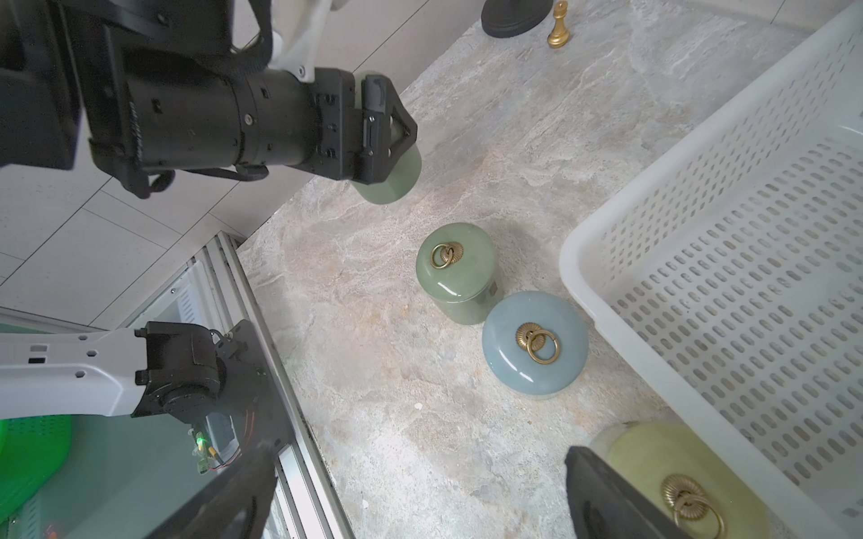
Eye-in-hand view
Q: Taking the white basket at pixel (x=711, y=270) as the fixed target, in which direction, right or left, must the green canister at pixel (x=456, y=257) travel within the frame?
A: Right.
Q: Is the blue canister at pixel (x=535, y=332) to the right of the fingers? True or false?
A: True.
